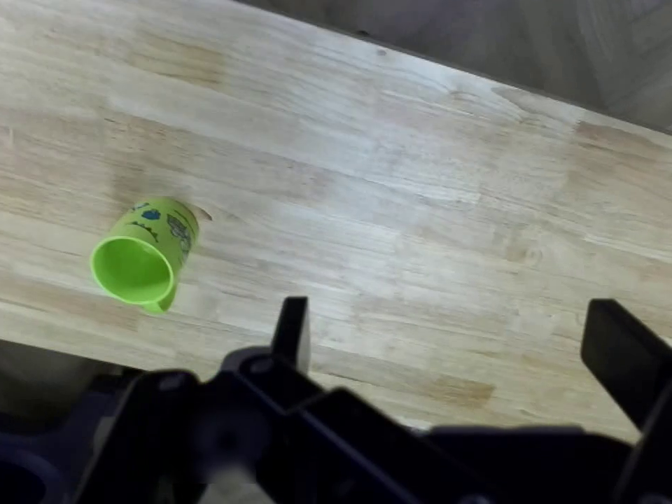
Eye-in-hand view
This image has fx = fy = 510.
Query: How far off is the handle at (161, 302) from whoever took this picture? Don't use digits.
Result: six hundred twelve millimetres
Query: Work out which of the point at (62, 477) and the wooden tabletop at (393, 230) is closer to the camera.
Result: the wooden tabletop at (393, 230)
Query: Work out how far the point at (111, 233) is from the handle at (161, 302). Don't use digits.
Result: one hundred seventeen millimetres
Query: camera to the point at (89, 183) longer than camera to the point at (154, 324)? (Y/N)
Result: N
Query: Depth of the point at (460, 139) from the viewer? Don't use digits.
Result: five hundred forty-four millimetres
Query: Can you tell if the point at (590, 43) is closer to the camera than the point at (111, 233)? (Y/N)
Result: N
